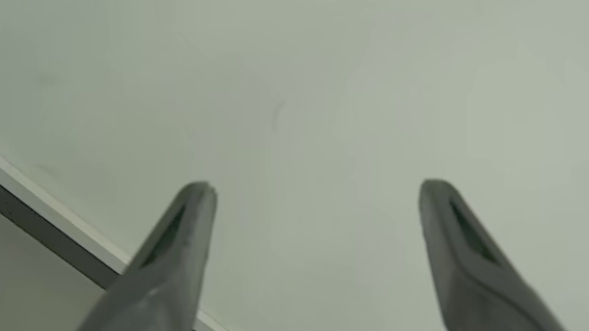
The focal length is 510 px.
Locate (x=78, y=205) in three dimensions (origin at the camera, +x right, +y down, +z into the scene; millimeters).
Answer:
(-281, 53, 667)

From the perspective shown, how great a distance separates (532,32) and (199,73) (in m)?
0.365

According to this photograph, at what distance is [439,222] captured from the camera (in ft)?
0.302

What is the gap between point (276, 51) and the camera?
21.76 inches

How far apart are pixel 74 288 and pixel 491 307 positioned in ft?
2.368

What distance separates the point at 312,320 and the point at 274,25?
445mm

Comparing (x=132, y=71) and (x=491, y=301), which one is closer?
(x=491, y=301)

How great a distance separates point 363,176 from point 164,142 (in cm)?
24.6

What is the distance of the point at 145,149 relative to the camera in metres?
0.619

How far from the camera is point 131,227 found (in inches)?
26.87

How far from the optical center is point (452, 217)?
0.091 metres

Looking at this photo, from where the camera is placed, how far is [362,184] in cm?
63.6

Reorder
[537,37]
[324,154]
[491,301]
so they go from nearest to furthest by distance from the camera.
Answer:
1. [491,301]
2. [537,37]
3. [324,154]

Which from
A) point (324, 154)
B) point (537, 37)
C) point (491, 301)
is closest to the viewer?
point (491, 301)

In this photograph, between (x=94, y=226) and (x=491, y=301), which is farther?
(x=94, y=226)

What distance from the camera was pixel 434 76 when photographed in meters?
0.562

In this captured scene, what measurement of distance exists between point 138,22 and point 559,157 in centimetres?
51.5

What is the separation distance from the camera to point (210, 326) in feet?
2.474

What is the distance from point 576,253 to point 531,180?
0.148 m

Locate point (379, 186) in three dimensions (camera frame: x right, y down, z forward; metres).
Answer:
(0.108, 0.026, 0.637)

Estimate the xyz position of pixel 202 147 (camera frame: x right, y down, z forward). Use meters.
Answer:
(-0.111, -0.022, 0.615)

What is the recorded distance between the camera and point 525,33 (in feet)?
1.756

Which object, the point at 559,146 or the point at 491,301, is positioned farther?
the point at 559,146
